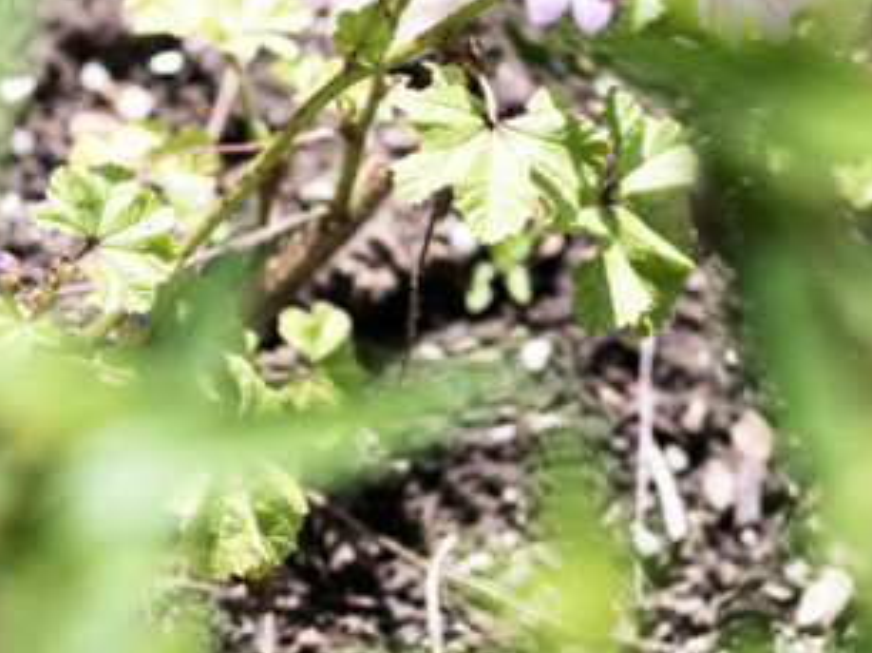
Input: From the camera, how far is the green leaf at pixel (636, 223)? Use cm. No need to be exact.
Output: Measured from the camera, the green leaf at pixel (636, 223) is 64 cm away.
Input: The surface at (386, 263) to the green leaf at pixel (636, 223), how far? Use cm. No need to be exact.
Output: Taking depth into account, the surface at (386, 263) and the green leaf at pixel (636, 223) are 20 cm apart.
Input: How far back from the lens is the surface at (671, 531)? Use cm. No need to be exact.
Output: In camera coordinates, the surface at (671, 531) has a depth of 81 cm.
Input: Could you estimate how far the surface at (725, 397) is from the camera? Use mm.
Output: The surface at (725, 397) has a depth from the camera of 834 mm.
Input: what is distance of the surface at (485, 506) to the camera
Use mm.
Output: From the viewpoint of this photo, the surface at (485, 506) is 806 mm away.
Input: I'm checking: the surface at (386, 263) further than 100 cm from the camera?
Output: no
